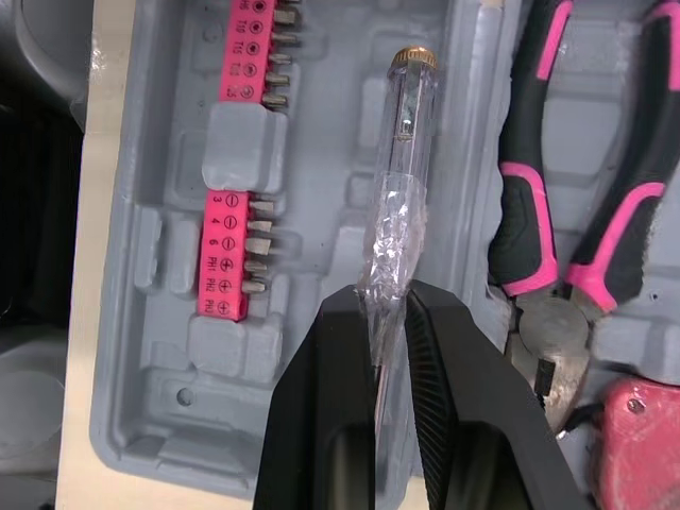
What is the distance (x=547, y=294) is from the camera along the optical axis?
138 millimetres

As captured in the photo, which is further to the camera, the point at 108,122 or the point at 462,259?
the point at 108,122

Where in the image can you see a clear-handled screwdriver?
(402,190)

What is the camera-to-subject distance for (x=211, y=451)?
15.8 centimetres

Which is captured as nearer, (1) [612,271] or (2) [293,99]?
(1) [612,271]

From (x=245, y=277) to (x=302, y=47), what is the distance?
88 millimetres

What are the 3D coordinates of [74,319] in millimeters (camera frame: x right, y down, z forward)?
(-113, 27, 176)

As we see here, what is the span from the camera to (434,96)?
4.31 inches

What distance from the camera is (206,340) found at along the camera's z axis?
0.497ft

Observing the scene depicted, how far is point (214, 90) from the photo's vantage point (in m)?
0.16

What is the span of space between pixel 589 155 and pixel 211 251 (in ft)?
0.44

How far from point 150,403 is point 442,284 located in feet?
0.41

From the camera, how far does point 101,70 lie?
0.17 m

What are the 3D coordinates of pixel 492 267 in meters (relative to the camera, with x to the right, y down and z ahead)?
(0.052, 0.004, 0.142)

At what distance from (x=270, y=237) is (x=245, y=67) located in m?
0.06

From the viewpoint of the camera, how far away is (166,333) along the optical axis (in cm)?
16.2

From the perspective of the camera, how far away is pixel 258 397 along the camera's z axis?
0.16 m
